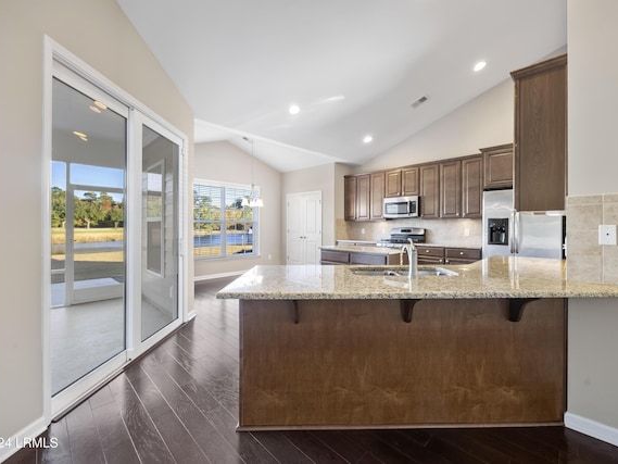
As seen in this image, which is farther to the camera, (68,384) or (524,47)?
(524,47)

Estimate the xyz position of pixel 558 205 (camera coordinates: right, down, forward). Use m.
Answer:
(1.66, -0.17, 1.89)

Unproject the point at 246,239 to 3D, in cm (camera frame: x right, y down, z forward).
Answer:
(-160, 20, 757)

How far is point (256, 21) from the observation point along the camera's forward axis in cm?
262

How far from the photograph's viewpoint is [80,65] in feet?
6.58

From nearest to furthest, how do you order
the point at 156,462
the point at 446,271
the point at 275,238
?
1. the point at 156,462
2. the point at 446,271
3. the point at 275,238

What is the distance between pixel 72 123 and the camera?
2278 millimetres

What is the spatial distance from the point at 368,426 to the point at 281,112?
13.1 ft

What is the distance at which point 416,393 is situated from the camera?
1.75m

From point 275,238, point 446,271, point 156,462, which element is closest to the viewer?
point 156,462

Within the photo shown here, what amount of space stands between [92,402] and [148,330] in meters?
0.94

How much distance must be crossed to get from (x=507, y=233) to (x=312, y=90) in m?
3.35

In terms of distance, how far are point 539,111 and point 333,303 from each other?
1.92 m

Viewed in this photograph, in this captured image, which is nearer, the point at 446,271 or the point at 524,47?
the point at 446,271

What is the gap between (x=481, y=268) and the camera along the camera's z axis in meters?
2.12

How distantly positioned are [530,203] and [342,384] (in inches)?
69.2

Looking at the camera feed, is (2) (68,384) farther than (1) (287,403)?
Yes

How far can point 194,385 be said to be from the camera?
226 centimetres

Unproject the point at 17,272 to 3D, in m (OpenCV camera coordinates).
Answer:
(-1.56, 0.22, 1.64)

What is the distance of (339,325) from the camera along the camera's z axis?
5.75 ft

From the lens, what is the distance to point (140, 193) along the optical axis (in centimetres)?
272

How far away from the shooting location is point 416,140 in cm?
579

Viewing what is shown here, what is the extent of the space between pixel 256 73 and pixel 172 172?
4.86 feet
